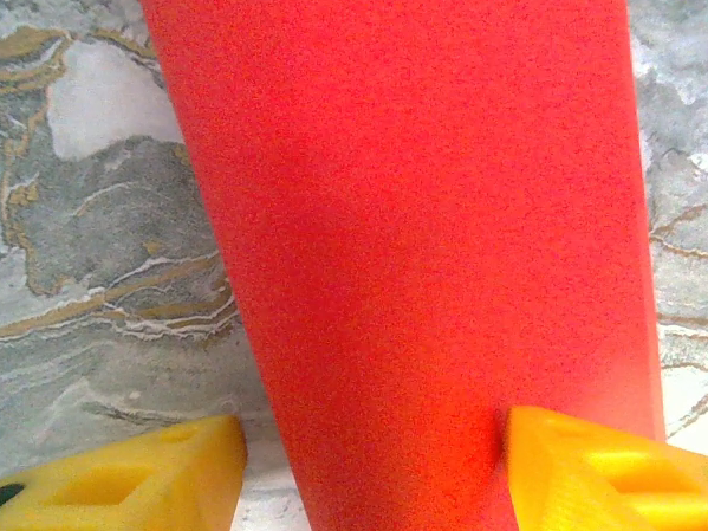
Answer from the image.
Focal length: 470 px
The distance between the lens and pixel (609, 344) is 10.5 cm.
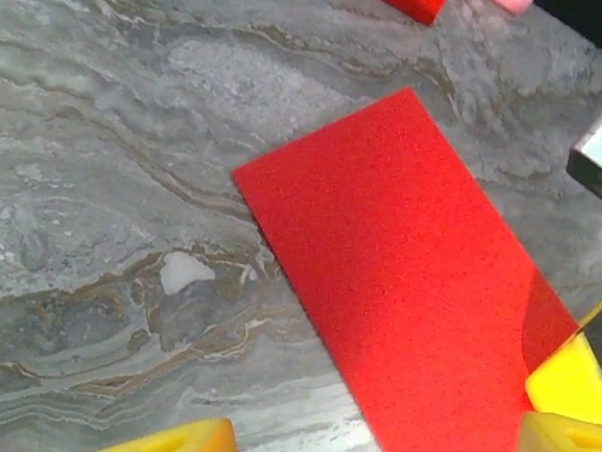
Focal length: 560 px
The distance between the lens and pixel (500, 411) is 22.8 cm.
